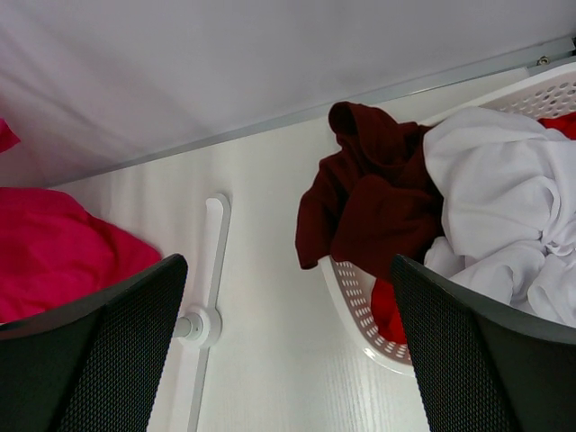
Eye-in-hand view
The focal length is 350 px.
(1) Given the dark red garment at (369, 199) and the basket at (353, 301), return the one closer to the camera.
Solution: Of the dark red garment at (369, 199) and the basket at (353, 301), the camera is closer to the dark red garment.
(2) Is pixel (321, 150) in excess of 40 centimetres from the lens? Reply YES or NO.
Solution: YES
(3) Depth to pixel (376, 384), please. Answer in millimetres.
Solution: Seen from the camera, pixel (376, 384) lies at a depth of 402 millimetres.
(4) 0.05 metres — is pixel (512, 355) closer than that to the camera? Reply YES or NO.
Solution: NO
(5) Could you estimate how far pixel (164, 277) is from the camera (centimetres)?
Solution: From the lens, pixel (164, 277) is about 12.6 centimetres away.
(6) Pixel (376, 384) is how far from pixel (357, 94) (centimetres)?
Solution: Measured in 3D, the distance from pixel (357, 94) to pixel (376, 384) is 39.0 centimetres.
